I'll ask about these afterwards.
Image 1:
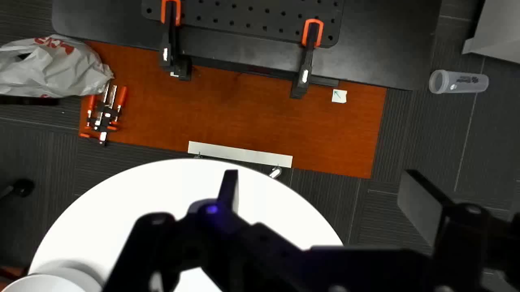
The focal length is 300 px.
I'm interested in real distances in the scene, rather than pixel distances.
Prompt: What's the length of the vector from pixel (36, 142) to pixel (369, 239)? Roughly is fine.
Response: 1.5 m

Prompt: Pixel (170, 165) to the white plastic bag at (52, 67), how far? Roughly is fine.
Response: 0.8 m

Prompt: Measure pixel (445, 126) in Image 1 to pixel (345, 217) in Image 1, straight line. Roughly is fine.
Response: 0.6 m

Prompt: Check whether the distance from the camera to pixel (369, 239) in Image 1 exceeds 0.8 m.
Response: yep

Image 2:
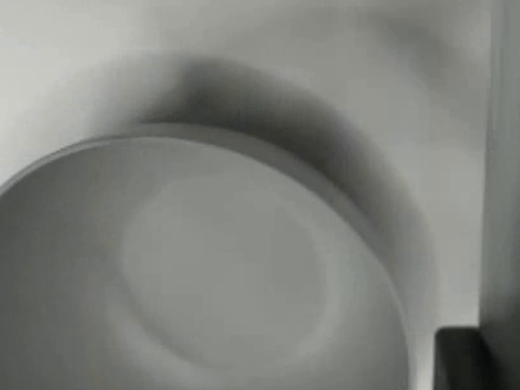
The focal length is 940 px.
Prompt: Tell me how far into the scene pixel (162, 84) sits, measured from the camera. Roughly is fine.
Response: 0.4 m

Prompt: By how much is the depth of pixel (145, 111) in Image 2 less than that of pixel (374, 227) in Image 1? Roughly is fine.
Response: 0.9 m

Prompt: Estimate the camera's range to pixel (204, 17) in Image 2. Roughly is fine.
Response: 0.4 m

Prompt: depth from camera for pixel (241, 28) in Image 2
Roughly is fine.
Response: 0.4 m

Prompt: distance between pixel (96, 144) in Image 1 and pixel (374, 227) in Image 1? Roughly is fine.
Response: 1.3 m

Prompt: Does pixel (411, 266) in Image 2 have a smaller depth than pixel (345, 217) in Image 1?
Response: yep

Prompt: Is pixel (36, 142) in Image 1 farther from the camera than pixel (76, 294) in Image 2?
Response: yep

